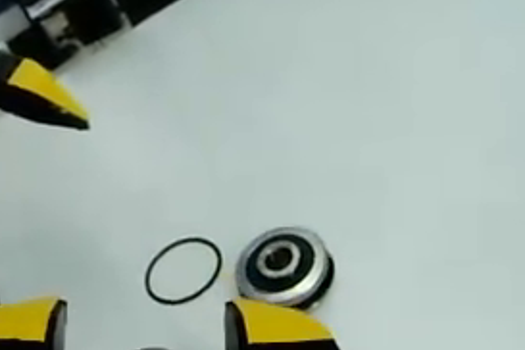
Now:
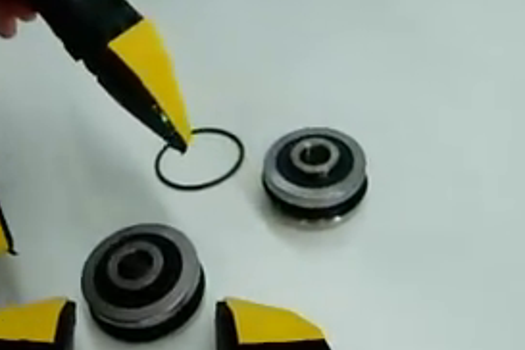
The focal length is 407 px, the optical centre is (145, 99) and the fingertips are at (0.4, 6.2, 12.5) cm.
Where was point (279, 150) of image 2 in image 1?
[247, 260]
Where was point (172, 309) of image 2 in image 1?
out of view
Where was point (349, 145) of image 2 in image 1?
[308, 239]
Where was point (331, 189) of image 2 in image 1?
[300, 286]
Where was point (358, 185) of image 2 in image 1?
[325, 269]
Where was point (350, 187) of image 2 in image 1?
[318, 275]
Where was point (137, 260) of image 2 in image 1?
out of view
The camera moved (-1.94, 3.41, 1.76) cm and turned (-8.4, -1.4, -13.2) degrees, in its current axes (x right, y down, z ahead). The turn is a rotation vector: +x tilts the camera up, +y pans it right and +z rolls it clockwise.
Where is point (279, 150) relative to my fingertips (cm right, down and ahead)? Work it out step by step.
Match in image 1: (247, 260)
Lens distortion: too large to triangulate
Estimated depth ~ 15.7 cm
Right of the camera ~ 5.4 cm
Down from the camera ~ 2.1 cm
From the fingertips = (right, down, depth) - fingertips = (5.4, 2.1, 15.7) - (0.4, 6.2, 12.5) = (5.0, -4.1, 3.2) cm
Between the fingers? no
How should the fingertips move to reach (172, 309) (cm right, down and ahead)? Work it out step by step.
Match in image 1: out of view, so can't triangulate
Estimated depth ~ 11.4 cm
Right of the camera ~ 0.8 cm
Down from the camera ~ 6.5 cm
From the fingertips = (right, down, depth) - fingertips = (0.8, 6.5, 11.4) - (0.4, 6.2, 12.5) = (0.4, 0.3, -1.1) cm
Between the fingers? yes
